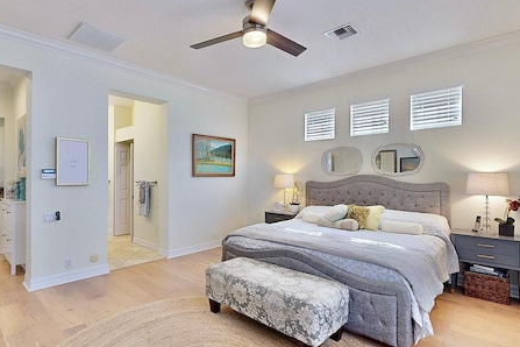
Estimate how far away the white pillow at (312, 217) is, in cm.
420.7
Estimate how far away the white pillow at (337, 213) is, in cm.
388.7
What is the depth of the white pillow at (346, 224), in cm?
364.5
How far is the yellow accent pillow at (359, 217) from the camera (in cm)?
383.6
